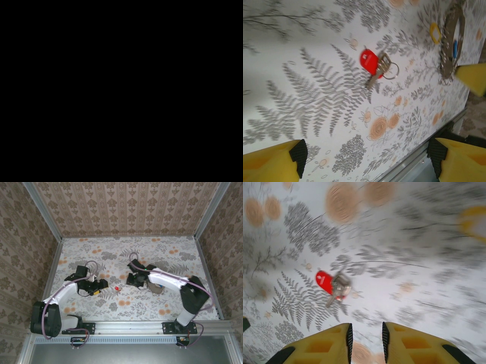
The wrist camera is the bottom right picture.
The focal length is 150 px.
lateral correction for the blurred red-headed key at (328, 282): 4.7 cm to the left
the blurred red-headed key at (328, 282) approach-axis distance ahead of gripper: 9.7 cm
